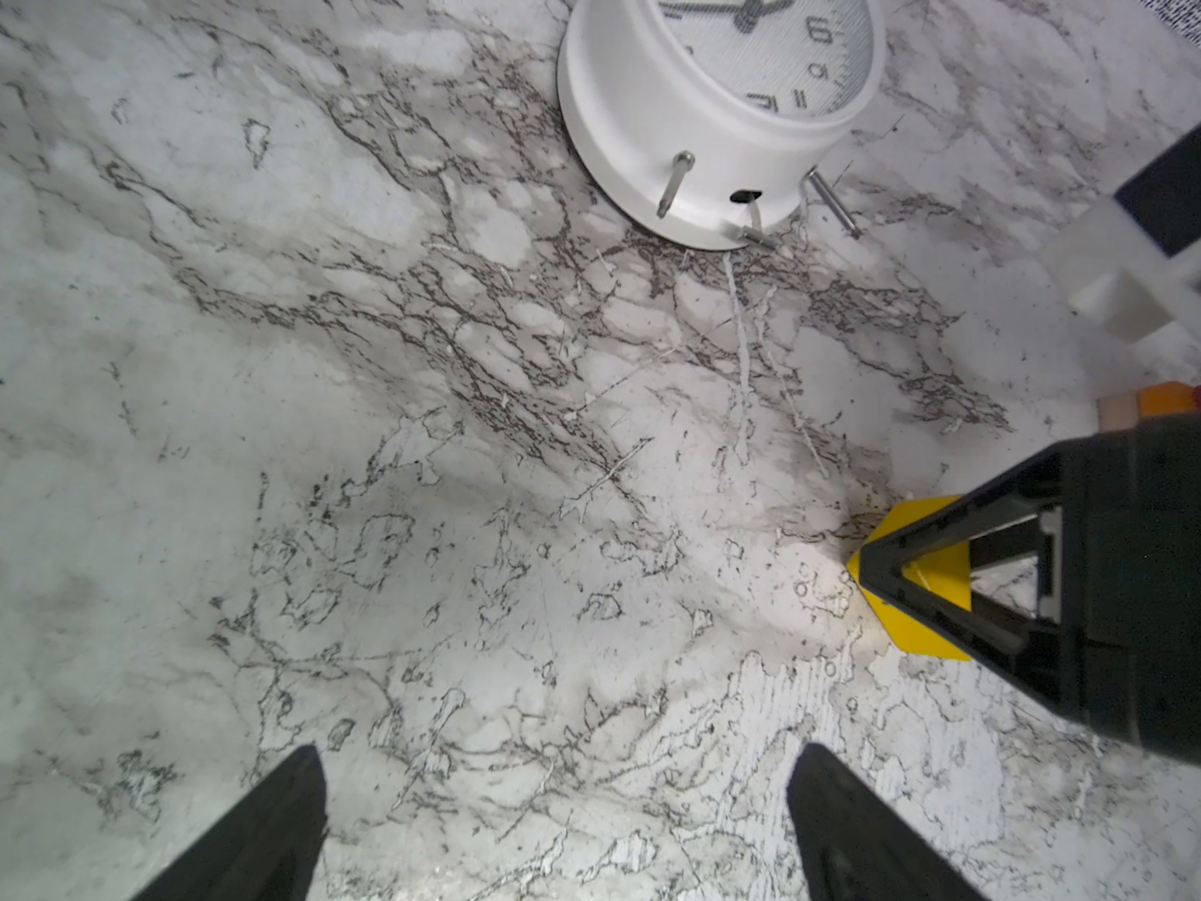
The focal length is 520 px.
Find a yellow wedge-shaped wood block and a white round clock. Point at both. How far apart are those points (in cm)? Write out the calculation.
Yellow wedge-shaped wood block: at (944, 572), depth ≈ 19.2 cm
White round clock: at (706, 95), depth ≈ 16.1 cm
Offset in the image plane ≈ 17.2 cm
Depth offset = 19.2 - 16.1 = 3.1 cm
Straight-line distance = √(offset in the image plane² + depth offset²) = √(17.2² + 3.1²) = 17.5 cm
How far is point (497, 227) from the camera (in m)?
0.19
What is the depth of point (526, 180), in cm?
19.9
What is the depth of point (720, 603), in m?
0.20
